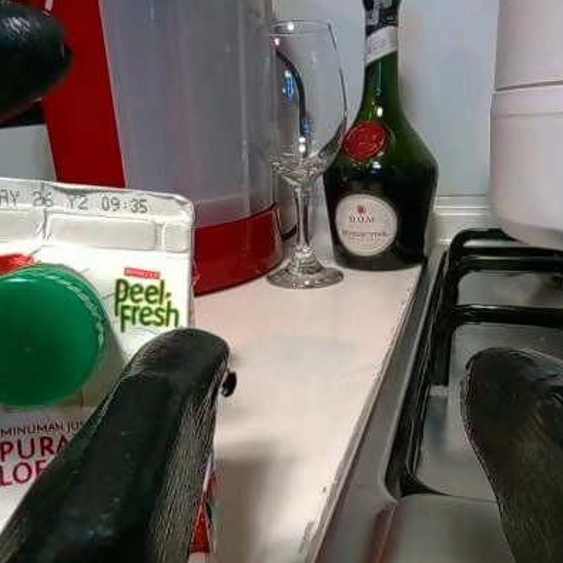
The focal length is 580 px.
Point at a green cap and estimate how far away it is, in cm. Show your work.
Location: (30, 332)
Opposite edges: (0, 278), (62, 402)
Size in pixels = √((62 − 0)² + (402 − 278)²) = 139 px
True size ≈ 2.8 cm
Distance = focal length × true size ÷ size in pixels = 580 × 2.8 ÷ 139 = 11.7 cm
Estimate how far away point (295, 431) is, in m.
0.249
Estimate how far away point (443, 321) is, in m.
0.333
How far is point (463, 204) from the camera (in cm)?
57.8
